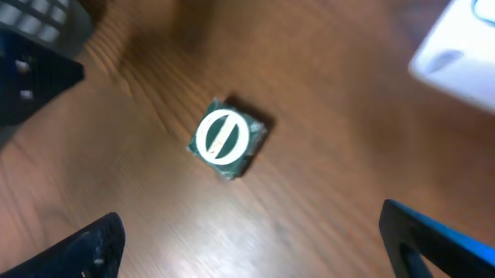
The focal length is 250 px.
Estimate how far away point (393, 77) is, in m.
0.23
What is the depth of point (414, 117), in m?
0.22
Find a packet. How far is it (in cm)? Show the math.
Pixel: (227, 139)
Edge pixels: (199, 123), (253, 155)
Apparent size = √((253 - 199)² + (155 - 123)²) = 63 px
True size ≈ 6.6 cm
Distance from the camera = focal length · true size / apparent size = 250 · 6.6 / 63 = 26.2 cm
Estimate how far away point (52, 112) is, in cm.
39.0
